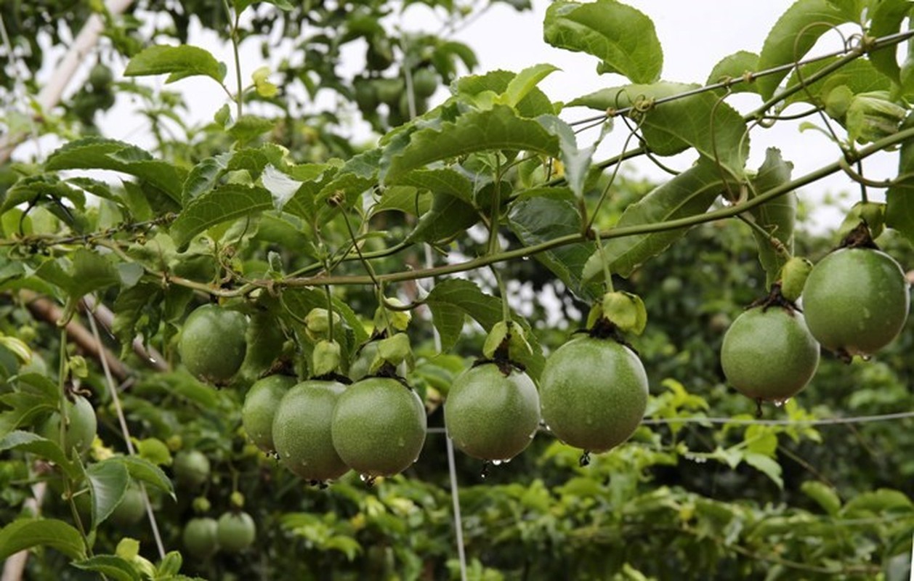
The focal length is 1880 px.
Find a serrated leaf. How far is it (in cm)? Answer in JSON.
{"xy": [471, 140], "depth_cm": 101.3}
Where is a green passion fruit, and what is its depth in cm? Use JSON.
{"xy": [593, 393], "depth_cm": 99.3}
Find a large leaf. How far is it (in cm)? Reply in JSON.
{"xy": [680, 121], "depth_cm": 105.7}
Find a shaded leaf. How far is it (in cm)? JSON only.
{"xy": [652, 213], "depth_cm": 107.5}
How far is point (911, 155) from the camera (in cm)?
100.5
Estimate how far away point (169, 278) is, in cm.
122.4
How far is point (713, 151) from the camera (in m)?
1.04
